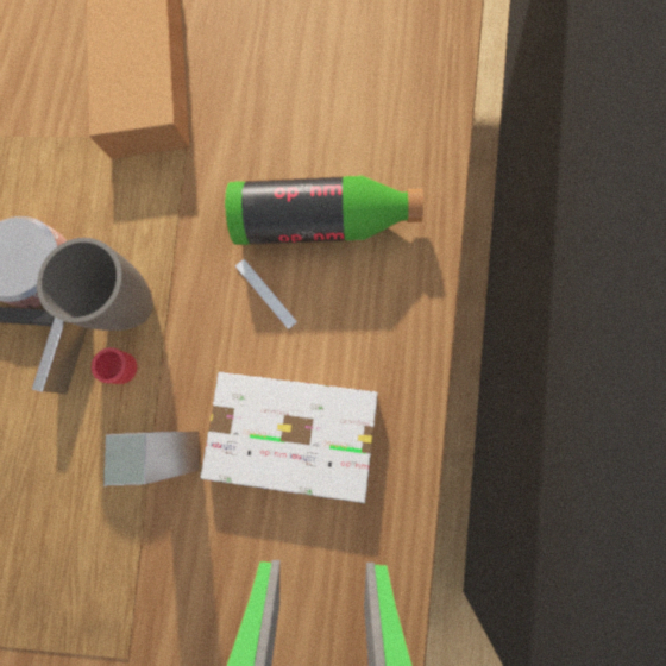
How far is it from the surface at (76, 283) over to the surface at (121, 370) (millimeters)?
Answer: about 87 millimeters
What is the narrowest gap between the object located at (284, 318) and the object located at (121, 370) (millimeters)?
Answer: about 131 millimeters
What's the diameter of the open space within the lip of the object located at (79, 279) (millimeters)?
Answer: about 63 millimeters
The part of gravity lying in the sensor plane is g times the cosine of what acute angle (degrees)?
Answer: about 79°
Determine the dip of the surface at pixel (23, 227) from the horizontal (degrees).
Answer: about 0°
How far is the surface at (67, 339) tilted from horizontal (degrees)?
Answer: about 90°
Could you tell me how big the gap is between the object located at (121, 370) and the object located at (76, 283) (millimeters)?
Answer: about 16 millimeters
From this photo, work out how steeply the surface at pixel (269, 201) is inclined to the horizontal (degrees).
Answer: about 5°
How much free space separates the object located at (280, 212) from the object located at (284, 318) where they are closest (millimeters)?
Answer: about 15 millimeters
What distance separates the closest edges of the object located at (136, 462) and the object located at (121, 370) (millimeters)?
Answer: about 61 millimeters
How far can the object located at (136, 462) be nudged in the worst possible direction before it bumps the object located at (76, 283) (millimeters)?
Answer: about 94 millimeters
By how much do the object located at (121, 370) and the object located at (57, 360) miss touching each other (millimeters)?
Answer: about 29 millimeters
